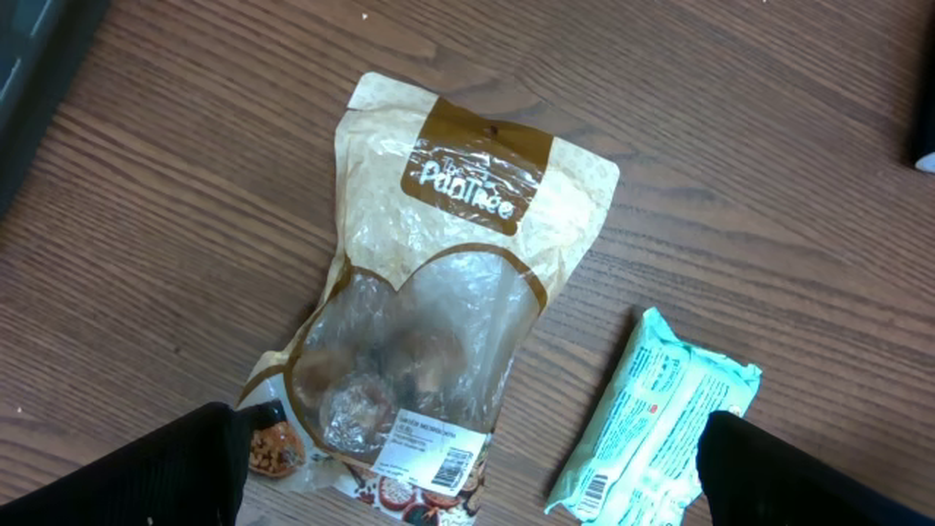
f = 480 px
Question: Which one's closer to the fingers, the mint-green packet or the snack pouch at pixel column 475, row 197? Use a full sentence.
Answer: In the comparison of the mint-green packet and the snack pouch at pixel column 475, row 197, the gripper's nearest is the snack pouch.

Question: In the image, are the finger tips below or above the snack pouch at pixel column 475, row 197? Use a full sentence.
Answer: In the image, the finger tips are below the snack pouch at pixel column 475, row 197.

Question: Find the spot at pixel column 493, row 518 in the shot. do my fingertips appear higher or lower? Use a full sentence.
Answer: In the shot, the fingertips appear higher than the spot at pixel column 493, row 518.

